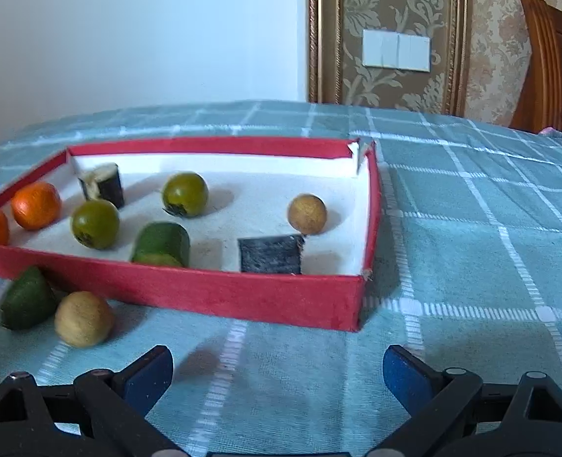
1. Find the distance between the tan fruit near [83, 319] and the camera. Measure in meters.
0.154 m.
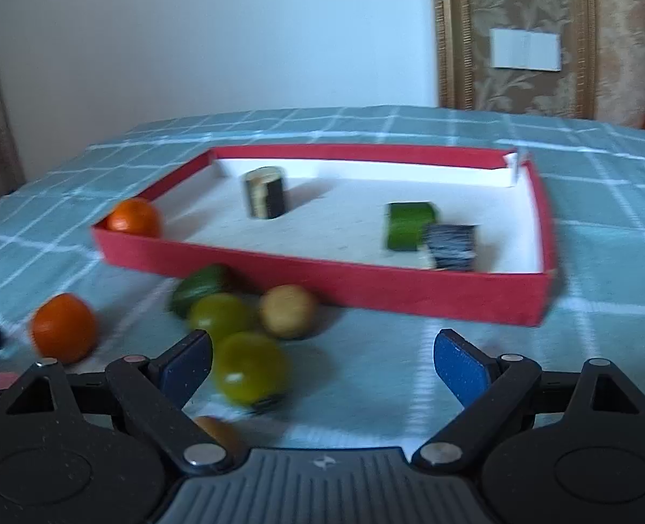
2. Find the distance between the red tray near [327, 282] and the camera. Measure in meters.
0.214 m.
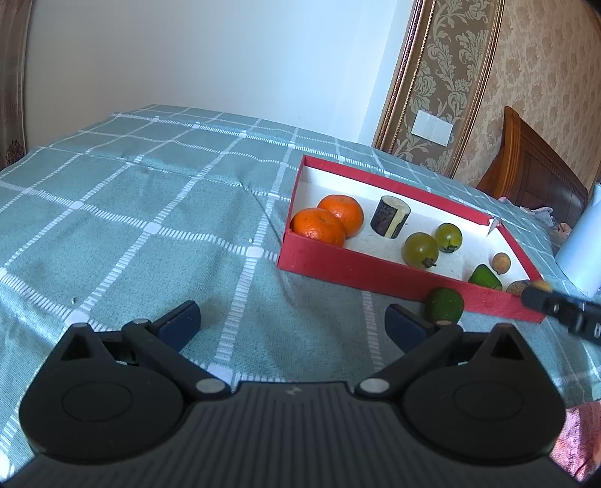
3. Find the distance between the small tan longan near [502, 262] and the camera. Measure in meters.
0.272 m.
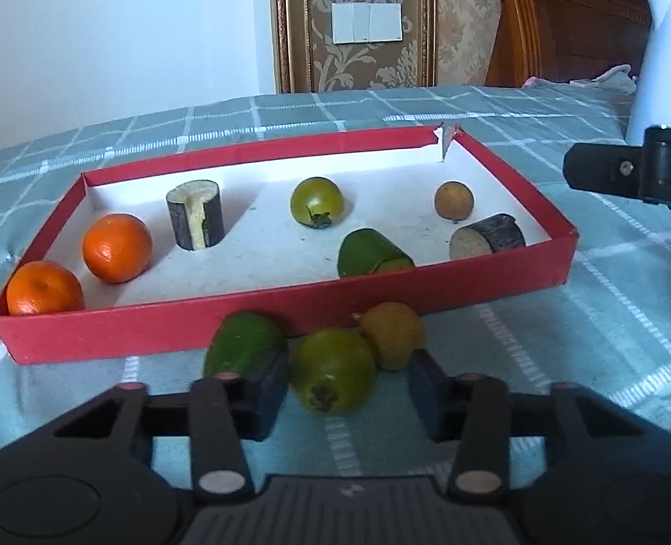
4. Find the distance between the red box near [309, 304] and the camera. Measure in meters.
0.187 m.
